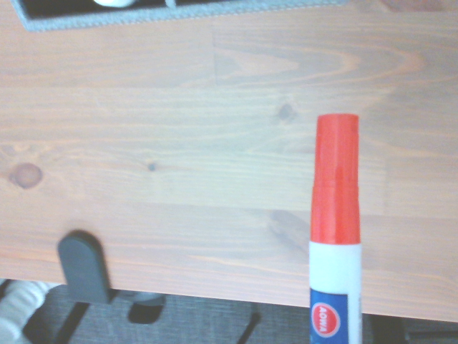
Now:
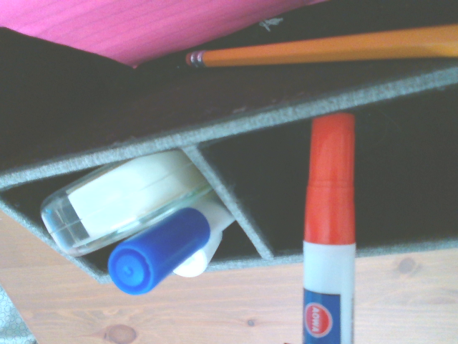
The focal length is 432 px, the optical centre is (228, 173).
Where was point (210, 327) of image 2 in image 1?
[113, 170]
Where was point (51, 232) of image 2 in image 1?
out of view
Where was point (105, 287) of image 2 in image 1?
[21, 118]
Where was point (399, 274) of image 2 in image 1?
[280, 120]
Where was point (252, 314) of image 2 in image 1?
[154, 158]
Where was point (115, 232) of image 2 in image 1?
out of view
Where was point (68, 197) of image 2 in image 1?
out of view
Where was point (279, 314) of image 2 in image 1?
[177, 158]
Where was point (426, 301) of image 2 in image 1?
[297, 149]
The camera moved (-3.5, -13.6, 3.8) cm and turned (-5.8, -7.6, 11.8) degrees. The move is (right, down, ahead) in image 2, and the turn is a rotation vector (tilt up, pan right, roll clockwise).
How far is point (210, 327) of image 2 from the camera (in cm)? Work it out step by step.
Match in image 1: (113, 170)
Lens distortion: small
With the camera's turn undone = (113, 170) rotated by (5.8, 7.6, -11.8) degrees = (169, 144)
Disparity in y = 144 − 327 = -183 px
Pixels from centre = 144 − 173 = -29 px
Depth = (focal length × move down − pixels from centre × move ahead) / disparity = (432 × (-13.6) − (-29) × 3.8) / (-183) = (-5875.2 − (-110.2)) / (-183) = -5765 / (-183) = 31.5 cm
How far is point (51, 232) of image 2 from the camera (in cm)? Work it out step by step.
Match in image 1: out of view, so can't triangulate
Depth ≈ 16.1 cm
